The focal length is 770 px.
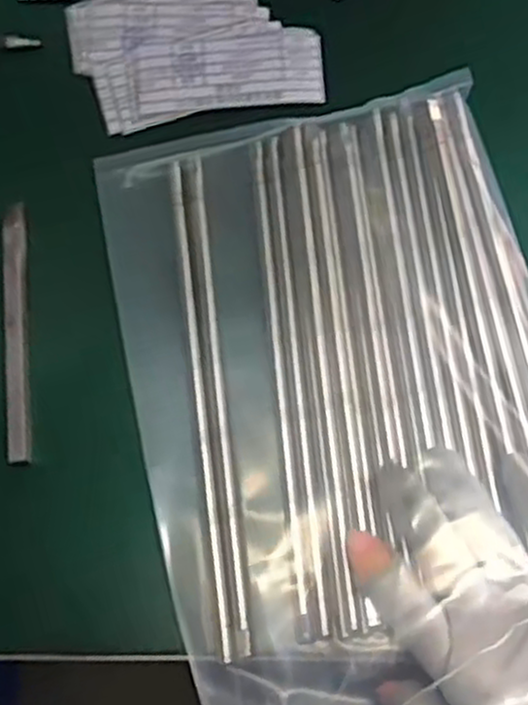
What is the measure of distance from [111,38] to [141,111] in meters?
0.047

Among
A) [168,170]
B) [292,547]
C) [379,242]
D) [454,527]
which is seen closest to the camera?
[454,527]

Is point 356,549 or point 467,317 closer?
point 356,549

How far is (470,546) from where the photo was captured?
0.982 feet

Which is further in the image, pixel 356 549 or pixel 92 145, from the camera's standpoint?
pixel 92 145

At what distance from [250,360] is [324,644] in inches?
5.29

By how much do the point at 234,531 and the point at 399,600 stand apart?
0.082 metres

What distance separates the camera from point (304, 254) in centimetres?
37.9

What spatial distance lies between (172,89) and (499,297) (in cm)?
20.6

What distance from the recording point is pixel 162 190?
1.339 ft

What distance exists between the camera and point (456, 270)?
358 millimetres

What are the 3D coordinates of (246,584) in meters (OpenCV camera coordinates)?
(-0.008, 0.102, 0.333)

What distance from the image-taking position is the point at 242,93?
16.66 inches

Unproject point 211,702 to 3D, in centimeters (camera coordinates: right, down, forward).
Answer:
(-2.3, 14.8, 31.6)

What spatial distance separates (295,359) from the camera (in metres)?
0.363

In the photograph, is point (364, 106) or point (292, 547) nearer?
point (292, 547)

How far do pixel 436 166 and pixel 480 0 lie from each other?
0.113 metres

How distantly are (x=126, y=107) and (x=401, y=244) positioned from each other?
166 mm

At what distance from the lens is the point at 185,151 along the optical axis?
0.414 meters

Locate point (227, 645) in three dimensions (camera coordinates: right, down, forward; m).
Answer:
(-0.016, 0.126, 0.324)

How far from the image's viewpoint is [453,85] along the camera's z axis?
39.2cm

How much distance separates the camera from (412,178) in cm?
38.0

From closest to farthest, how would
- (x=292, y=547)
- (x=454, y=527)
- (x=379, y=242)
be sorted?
(x=454, y=527) < (x=292, y=547) < (x=379, y=242)
